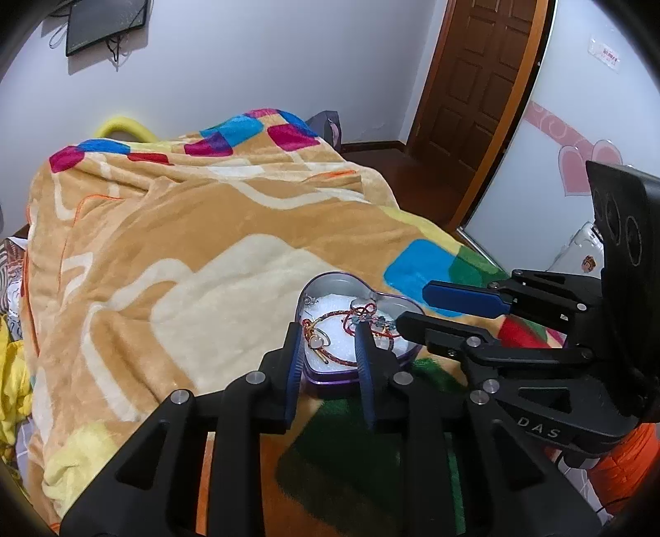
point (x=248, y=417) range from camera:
6cm
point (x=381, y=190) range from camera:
51cm
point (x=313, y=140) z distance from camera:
60cm
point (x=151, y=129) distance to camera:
88cm
